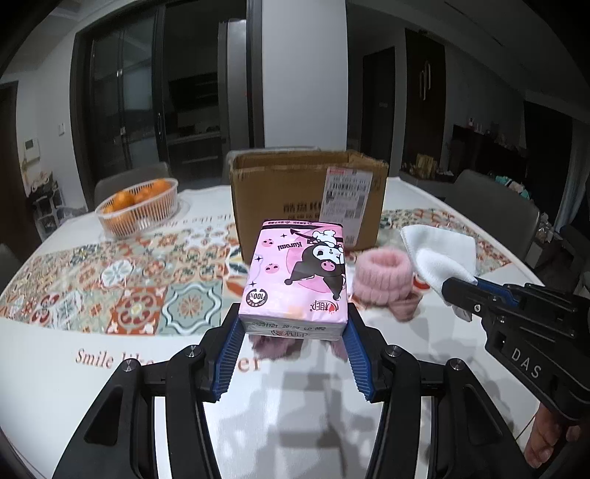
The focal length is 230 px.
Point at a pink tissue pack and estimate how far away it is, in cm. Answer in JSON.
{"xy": [295, 280], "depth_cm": 10.7}
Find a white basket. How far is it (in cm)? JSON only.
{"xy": [138, 206], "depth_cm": 42.1}
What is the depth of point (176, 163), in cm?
296.4
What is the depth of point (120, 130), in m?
1.178
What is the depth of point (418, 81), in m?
1.802
